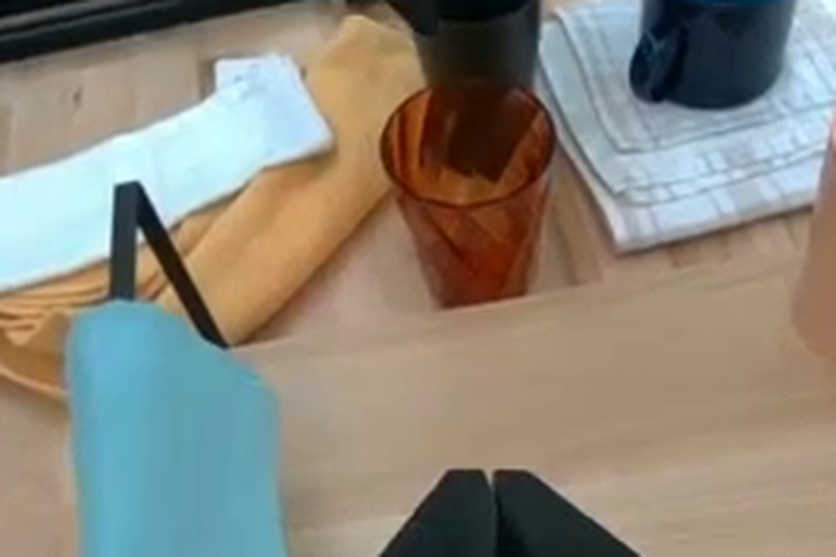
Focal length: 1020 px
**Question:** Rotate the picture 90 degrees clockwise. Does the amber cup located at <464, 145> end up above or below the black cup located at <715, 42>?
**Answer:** above

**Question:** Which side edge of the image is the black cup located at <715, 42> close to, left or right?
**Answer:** right

